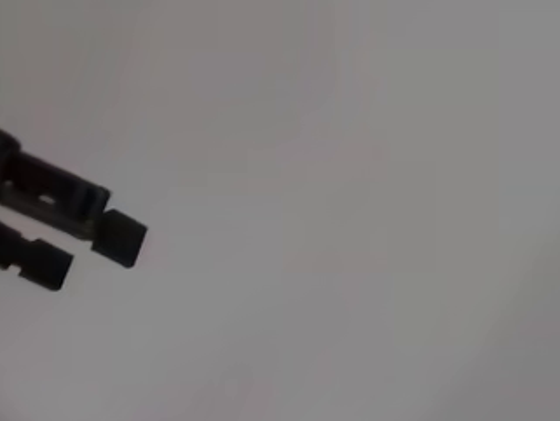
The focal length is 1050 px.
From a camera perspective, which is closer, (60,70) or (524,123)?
(524,123)

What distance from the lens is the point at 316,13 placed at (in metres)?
0.685

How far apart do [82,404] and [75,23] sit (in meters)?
0.314

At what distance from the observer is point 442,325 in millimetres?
545

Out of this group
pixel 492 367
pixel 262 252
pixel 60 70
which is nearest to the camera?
pixel 492 367

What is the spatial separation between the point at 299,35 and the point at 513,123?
184mm

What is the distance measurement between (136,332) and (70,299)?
0.260 feet

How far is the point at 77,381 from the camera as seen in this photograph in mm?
722

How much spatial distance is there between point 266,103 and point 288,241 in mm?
103

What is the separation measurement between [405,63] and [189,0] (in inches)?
8.48

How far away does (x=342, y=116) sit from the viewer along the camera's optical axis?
2.108ft

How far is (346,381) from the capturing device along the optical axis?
1.885 ft

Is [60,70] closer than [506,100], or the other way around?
[506,100]

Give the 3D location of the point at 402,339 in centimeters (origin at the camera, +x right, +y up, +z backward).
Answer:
(6.5, -6.9, -55.9)

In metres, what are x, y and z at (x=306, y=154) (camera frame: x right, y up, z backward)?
(0.016, 0.034, -0.652)

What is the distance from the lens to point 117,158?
77.3 centimetres

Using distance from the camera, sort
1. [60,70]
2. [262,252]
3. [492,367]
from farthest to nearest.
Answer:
[60,70] → [262,252] → [492,367]

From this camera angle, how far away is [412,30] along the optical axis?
627 mm

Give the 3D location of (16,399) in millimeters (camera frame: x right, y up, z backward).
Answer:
(-181, -131, -759)

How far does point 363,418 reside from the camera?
55.8 cm

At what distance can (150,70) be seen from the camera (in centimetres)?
78.0

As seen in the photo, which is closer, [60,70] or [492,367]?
[492,367]

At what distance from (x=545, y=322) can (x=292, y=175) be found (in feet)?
0.678
